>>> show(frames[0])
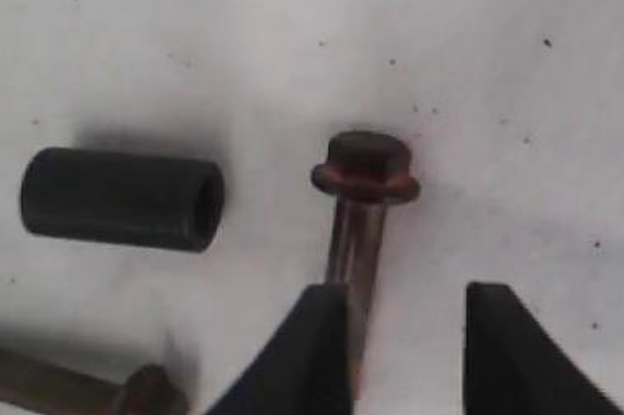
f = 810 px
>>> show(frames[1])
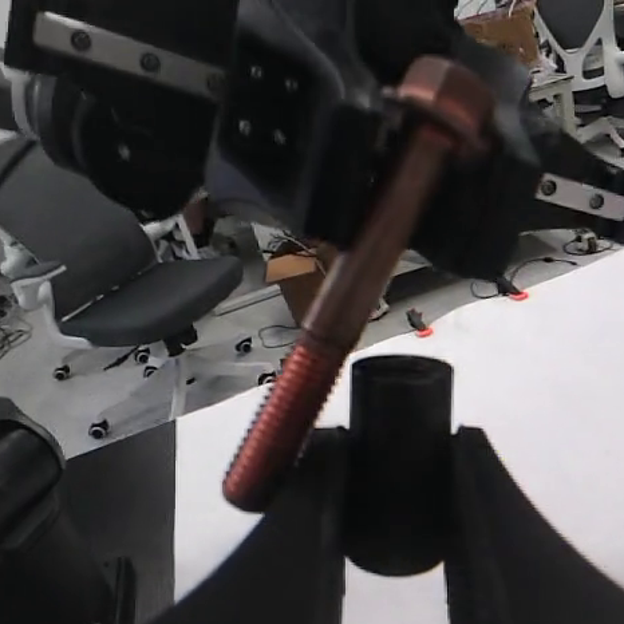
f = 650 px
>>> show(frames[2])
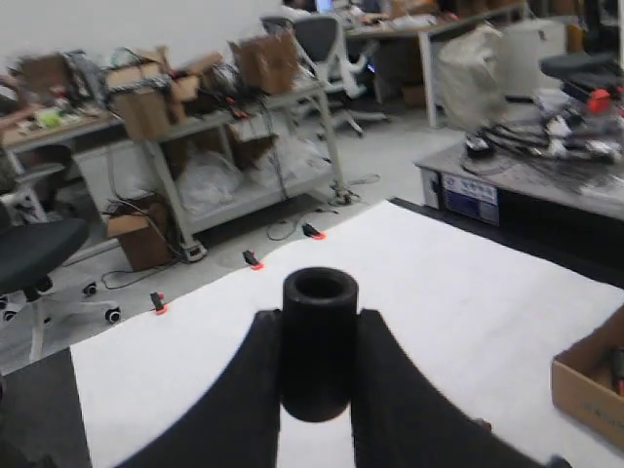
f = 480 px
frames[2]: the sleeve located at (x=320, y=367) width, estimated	18 mm
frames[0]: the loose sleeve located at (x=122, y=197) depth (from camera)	152 mm
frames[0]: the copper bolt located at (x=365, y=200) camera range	152 mm
